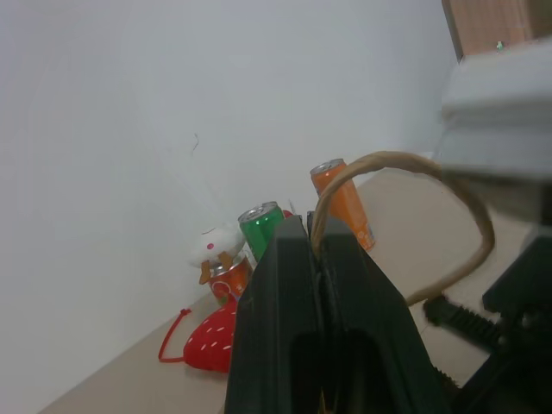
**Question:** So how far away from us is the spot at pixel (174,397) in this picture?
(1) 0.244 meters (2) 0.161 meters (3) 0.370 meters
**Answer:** (3)

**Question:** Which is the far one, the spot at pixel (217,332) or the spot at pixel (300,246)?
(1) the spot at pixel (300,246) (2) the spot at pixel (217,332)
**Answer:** (2)

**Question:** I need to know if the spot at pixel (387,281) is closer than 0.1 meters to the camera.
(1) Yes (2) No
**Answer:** (1)

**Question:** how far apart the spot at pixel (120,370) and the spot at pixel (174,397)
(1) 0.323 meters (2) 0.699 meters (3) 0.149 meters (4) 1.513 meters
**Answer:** (3)

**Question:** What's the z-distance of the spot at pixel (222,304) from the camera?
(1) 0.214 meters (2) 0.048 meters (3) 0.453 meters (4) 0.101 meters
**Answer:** (3)

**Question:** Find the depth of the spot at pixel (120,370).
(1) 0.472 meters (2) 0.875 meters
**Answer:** (1)

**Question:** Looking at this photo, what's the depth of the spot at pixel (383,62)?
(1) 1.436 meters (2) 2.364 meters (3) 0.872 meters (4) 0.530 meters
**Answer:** (3)

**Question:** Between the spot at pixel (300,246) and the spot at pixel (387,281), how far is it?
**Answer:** 0.019 meters

